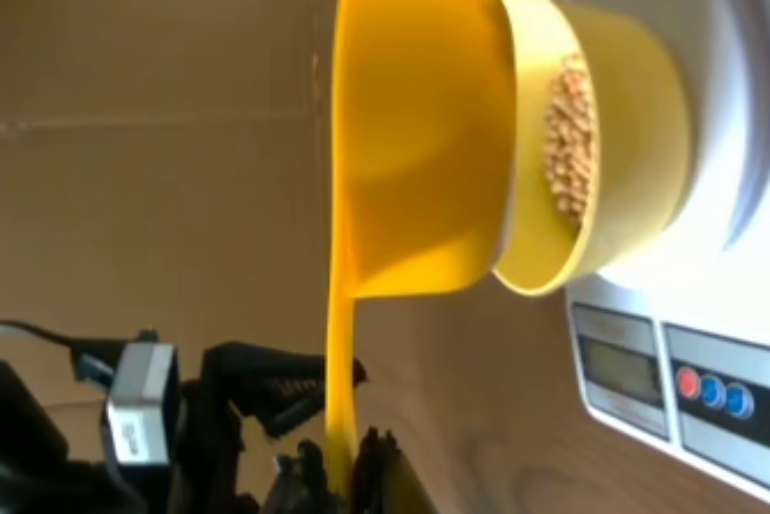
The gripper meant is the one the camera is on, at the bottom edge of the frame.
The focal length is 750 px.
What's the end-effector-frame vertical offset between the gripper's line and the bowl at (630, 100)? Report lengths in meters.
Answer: 0.010 up
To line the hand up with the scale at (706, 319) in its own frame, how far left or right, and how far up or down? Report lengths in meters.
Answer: 0.146 right, 0.075 down
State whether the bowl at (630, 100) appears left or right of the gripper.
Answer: right
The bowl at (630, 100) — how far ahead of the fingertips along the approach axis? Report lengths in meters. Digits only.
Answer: 0.172
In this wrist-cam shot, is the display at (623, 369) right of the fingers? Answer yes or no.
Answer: yes
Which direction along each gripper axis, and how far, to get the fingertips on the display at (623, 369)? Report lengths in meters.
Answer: 0.139 right, 0.130 down, 0.221 forward
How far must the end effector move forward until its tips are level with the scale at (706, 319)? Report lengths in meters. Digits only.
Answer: 0.175
